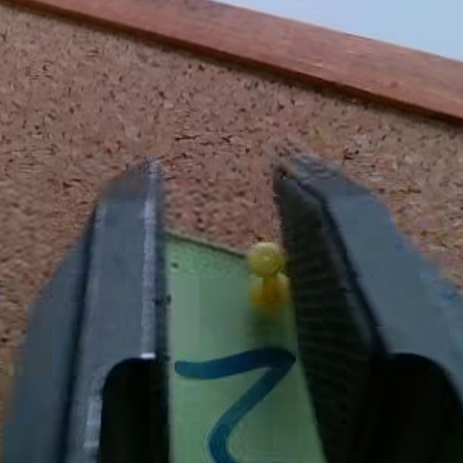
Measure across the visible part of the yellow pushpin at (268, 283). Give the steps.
Physical span ≈ 1.2 cm
Opposite edges: (265, 242), (271, 312)
Span in pixels = sqrt((271 - 265)^2 + (312 - 242)^2) = 70 px
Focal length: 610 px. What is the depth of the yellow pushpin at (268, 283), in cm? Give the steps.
Depth = focal length * physical span / span in pixels = 610 * 1.2 / 70 = 10.5 cm
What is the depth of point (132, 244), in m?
0.08
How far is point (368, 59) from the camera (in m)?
0.14
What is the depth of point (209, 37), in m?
0.15
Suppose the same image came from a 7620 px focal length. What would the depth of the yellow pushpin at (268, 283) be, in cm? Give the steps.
Depth = focal length * physical span / span in pixels = 7620 * 1.2 / 70 = 130.6 cm
